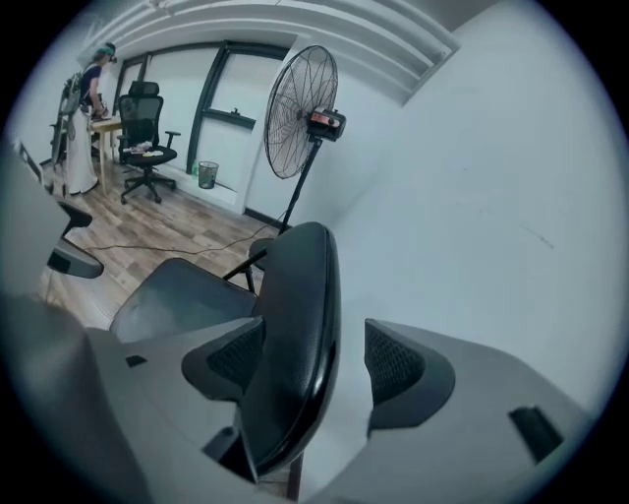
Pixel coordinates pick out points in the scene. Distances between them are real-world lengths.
<question>Please determine how far apart the point at (390, 238) and the point at (393, 272) are. Reply in plain English.</question>
<answer>In the real scene, the point at (390, 238) and the point at (393, 272) are separated by 15.0 cm, point to point.</answer>
<question>Which of the point at (390, 238) and the point at (393, 272) is at the greater distance from the camera? Reply in plain English.</question>
<answer>Of the point at (390, 238) and the point at (393, 272), the one farther from the camera is the point at (390, 238).</answer>
<question>Could you work out the distance between the point at (336, 155) and the point at (320, 121)? Reply in plain English.</question>
<answer>The segment joining the point at (336, 155) and the point at (320, 121) has a length of 55.3 cm.</answer>
<question>Is the point at (320, 121) or the point at (336, 155) the nearer one? Reply in plain English.</question>
<answer>Between the point at (320, 121) and the point at (336, 155), the one more in the foreground is the point at (320, 121).</answer>
<question>distance from camera to the point at (260, 215)? Reply in plain English.</question>
<answer>The point at (260, 215) sits 155.1 cm from the camera.</answer>
<question>Please determine how far apart the point at (260, 215) and the point at (257, 179) are. Reply in plain English.</question>
<answer>The distance of the point at (260, 215) from the point at (257, 179) is about 38.0 cm.</answer>
<question>Where along the depth axis is the point at (257, 179), counting from the camera? Reply in plain English.</question>
<answer>In camera coordinates, the point at (257, 179) has a depth of 133.8 cm.</answer>
<question>i need the depth for the point at (357, 198)
Reply in plain English.</question>
<answer>The point at (357, 198) sits 113.1 cm from the camera.</answer>
